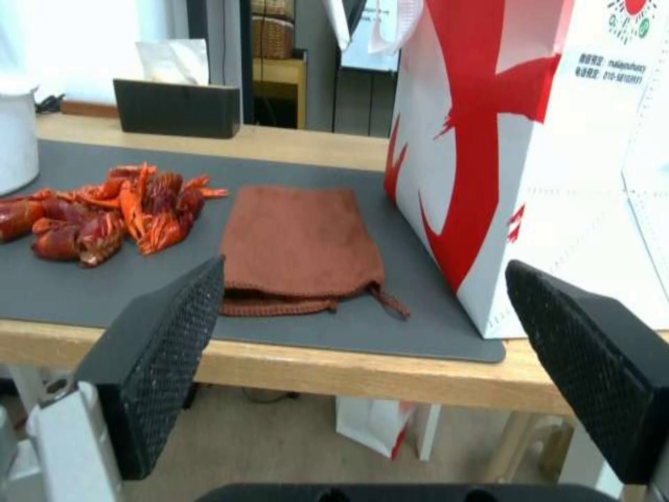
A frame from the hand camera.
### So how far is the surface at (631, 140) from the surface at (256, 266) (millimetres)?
About 301 millimetres.

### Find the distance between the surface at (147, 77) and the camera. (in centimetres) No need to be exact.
About 67 centimetres.

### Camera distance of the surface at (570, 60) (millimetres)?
About 214 millimetres.

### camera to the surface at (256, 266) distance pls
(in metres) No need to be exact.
About 0.30 metres.

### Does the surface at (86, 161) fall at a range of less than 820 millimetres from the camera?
Yes.

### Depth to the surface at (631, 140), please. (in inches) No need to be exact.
About 10 inches.

